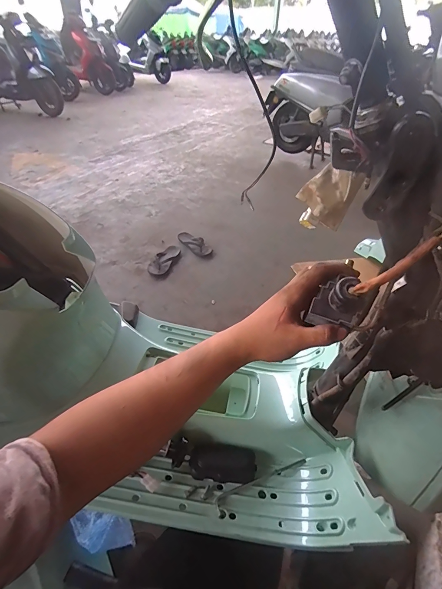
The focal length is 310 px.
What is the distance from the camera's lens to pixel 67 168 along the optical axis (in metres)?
2.299

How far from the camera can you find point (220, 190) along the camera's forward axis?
221.6 cm

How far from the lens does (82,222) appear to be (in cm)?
175.4

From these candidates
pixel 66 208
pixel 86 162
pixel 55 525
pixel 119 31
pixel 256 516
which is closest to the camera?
pixel 55 525

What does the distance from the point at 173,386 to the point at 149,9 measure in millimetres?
456

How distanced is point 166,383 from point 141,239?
58.50 inches

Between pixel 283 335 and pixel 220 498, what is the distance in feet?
1.102

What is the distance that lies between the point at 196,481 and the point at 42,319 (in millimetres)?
352

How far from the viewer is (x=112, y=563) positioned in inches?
26.41

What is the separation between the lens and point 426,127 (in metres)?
0.249

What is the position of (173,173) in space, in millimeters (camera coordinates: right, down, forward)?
(-358, -919, 2386)

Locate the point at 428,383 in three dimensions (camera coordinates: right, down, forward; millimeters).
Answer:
(279, 119, 421)

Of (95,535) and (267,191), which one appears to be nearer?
(95,535)

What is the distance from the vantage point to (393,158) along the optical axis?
0.873 feet

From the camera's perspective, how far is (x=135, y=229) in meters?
1.793

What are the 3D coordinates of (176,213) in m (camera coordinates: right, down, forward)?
(-0.282, -0.508, 1.970)

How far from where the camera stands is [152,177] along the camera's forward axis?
2322 mm

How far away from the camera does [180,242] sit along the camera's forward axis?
5.537ft

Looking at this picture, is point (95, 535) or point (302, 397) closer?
point (302, 397)

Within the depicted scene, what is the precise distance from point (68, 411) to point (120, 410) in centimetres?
5.7

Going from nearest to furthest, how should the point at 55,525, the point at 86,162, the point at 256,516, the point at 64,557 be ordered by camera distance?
the point at 55,525 → the point at 256,516 → the point at 64,557 → the point at 86,162

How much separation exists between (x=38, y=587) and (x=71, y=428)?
1.844 ft

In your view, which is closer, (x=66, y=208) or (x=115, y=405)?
(x=115, y=405)
